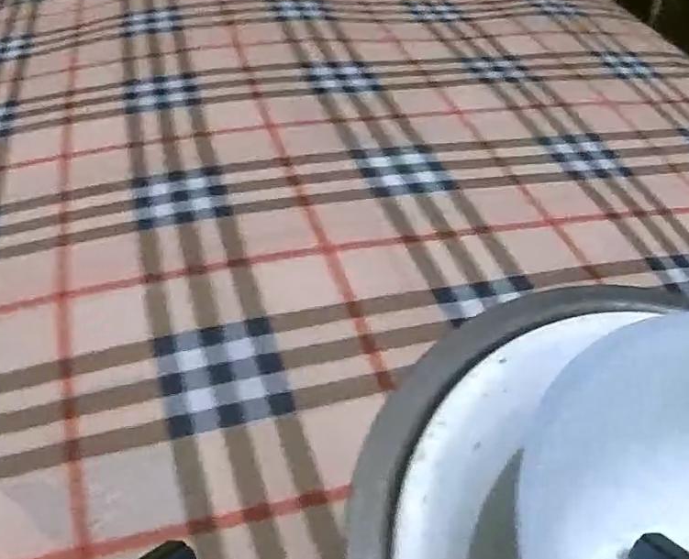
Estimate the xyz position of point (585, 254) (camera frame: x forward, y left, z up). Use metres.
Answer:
(0.276, -0.100, 0.012)

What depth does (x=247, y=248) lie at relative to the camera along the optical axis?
0.860ft

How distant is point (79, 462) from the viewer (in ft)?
0.62

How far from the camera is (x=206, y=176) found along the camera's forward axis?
29.9 cm

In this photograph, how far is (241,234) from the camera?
0.880 feet

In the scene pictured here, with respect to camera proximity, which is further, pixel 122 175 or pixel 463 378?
pixel 122 175

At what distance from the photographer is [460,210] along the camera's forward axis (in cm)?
29.3

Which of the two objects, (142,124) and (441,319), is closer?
(441,319)

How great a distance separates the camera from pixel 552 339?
0.555 feet

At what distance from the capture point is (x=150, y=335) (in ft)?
0.74

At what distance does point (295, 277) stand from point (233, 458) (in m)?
0.08

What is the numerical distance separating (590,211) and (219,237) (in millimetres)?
165

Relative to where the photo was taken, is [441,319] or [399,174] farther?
[399,174]

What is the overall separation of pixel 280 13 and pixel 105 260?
0.852 ft

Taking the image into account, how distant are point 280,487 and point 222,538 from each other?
23 millimetres

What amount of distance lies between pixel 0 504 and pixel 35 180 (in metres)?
0.17

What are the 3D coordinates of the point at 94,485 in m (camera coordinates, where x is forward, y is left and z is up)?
(0.183, 0.073, -0.057)

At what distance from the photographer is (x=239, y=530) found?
0.18 m

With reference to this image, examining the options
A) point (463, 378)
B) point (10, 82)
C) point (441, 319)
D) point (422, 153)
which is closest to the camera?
point (463, 378)

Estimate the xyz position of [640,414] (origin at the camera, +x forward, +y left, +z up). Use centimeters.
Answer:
(14.7, -6.9, -3.0)

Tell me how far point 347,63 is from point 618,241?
196 mm

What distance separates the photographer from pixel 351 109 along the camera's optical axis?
354 millimetres

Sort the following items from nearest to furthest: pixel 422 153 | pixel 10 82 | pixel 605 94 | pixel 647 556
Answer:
1. pixel 647 556
2. pixel 422 153
3. pixel 10 82
4. pixel 605 94
